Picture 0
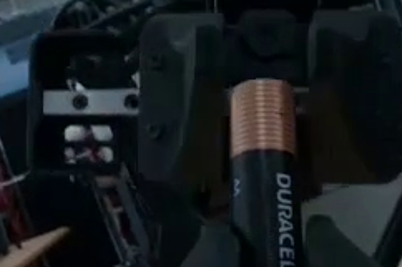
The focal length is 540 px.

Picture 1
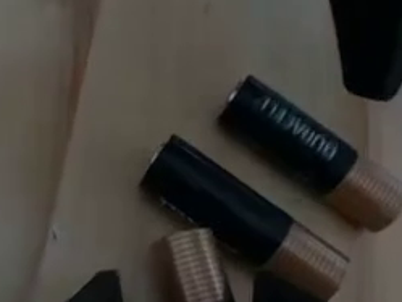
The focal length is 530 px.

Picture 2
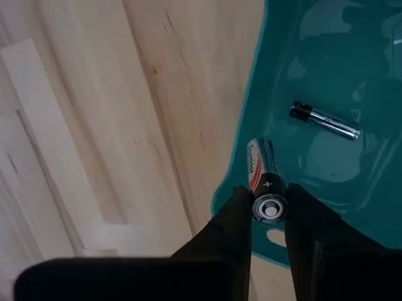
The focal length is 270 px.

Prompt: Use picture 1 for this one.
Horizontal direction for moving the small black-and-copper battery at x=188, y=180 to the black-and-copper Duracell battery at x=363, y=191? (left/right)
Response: right

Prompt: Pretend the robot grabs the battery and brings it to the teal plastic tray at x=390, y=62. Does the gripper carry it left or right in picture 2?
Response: right

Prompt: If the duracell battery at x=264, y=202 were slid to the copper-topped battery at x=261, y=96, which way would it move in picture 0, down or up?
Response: up

